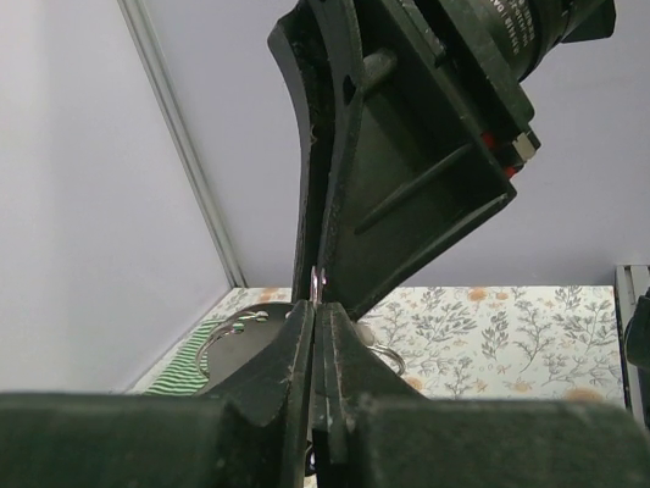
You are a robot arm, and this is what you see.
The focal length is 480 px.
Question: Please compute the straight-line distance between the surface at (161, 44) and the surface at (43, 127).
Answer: 28.1 centimetres

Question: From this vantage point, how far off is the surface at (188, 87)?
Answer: 89.3 centimetres

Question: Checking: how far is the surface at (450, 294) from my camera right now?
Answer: 77.2 centimetres

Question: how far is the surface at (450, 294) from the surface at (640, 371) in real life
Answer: 30.6 centimetres

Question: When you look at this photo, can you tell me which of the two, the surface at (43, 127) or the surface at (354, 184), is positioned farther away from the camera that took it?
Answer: the surface at (43, 127)

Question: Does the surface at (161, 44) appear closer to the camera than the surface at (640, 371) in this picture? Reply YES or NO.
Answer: NO

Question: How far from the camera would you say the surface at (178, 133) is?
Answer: 92.9 centimetres

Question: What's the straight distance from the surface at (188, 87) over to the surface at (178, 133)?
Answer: 9.2 centimetres

